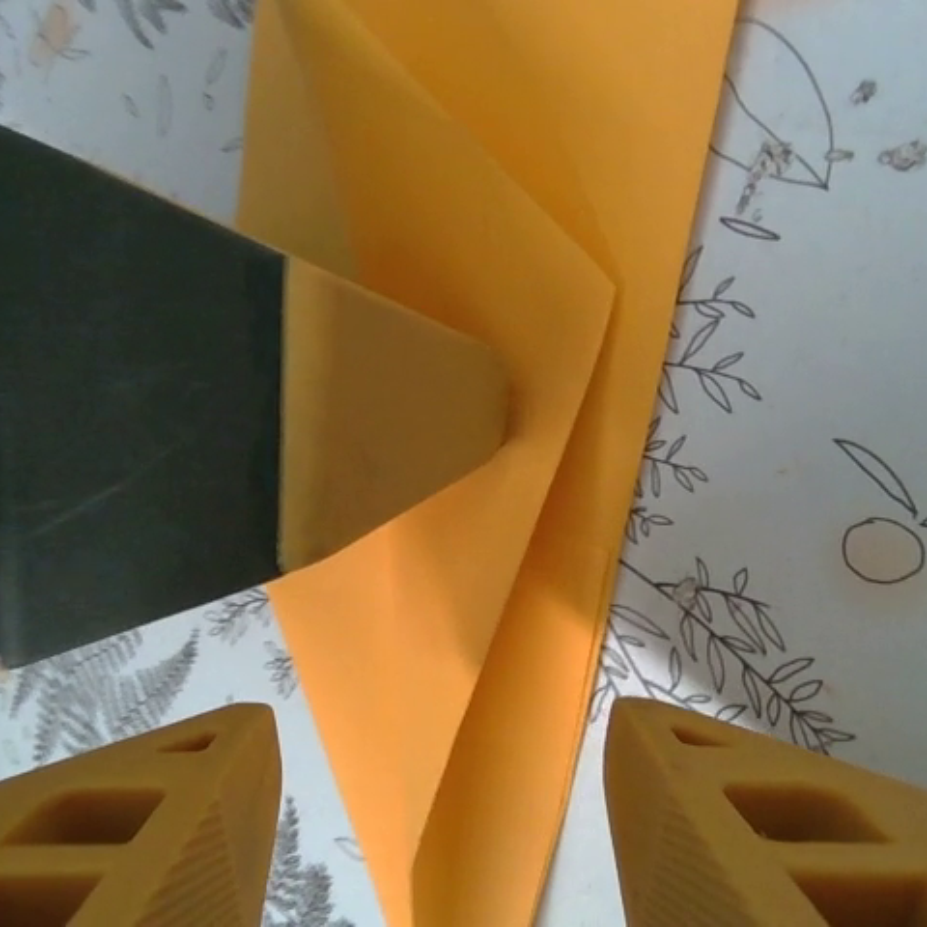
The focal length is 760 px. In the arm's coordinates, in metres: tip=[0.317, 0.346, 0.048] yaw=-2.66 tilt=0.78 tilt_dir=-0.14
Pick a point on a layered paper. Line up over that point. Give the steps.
Layered paper: pixel (476, 580)
Where the gripper would land: (562, 678)
Gap right in the image ≈ -0.015 m
Gap up in the image ≈ 0.014 m
Image right, in the arm's axes = (cos(yaw), sin(yaw)) = (cos(-2.66), sin(-2.66)) = (-0.886, -0.463)
Image up, in the arm's axes = (-sin(yaw), cos(yaw)) = (0.463, -0.886)
Move = gap right * image right + gap up * image up = -0.015 * (-0.886, -0.463) + 0.014 * (0.463, -0.886) = (0.020, -0.005) m
Target = tip + move = (0.317, 0.346) + (0.020, -0.005) = (0.337, 0.341) m
Length of the move = sqrt(0.020^2 + (-0.005)^2) = 0.021 m
Lined up to begin with (within 0.02 m)? 0.021 >= 0.02, so no
